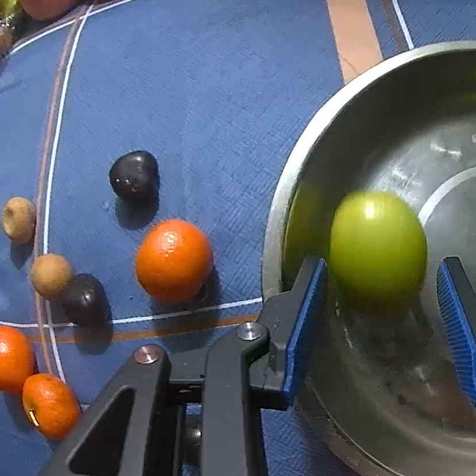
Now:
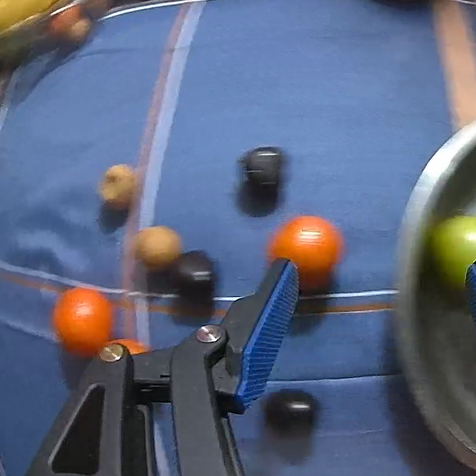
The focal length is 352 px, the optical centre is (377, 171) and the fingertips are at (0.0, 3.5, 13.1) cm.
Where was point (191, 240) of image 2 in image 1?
[79, 263]
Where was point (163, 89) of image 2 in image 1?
[56, 113]
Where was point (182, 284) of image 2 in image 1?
[75, 311]
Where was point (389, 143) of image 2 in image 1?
[271, 124]
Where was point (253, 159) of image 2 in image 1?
[119, 167]
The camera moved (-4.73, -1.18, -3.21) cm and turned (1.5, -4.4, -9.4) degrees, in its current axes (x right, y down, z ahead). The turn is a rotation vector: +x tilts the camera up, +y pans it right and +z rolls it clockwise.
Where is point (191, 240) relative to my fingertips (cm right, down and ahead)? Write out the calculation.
Same point in image 1: (79, 263)
Lens distortion: too large to triangulate
Estimated depth ≈ 17.8 cm
Right of the camera ≈ -10.6 cm
Down from the camera ≈ 3.9 cm
Offset = (right, down, depth) - fingertips = (-10.6, 3.9, 17.8) - (0.0, 3.5, 13.1) = (-10.6, 0.4, 4.7) cm
Between the fingers? no
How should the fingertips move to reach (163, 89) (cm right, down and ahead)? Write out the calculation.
Same point in image 1: (56, 113)
Lens distortion: too large to triangulate
Estimated depth ≈ 20.9 cm
Right of the camera ≈ -15.0 cm
Down from the camera ≈ -5.7 cm
Offset = (right, down, depth) - fingertips = (-15.0, -5.7, 20.9) - (0.0, 3.5, 13.1) = (-15.0, -9.2, 7.8) cm
Between the fingers? no
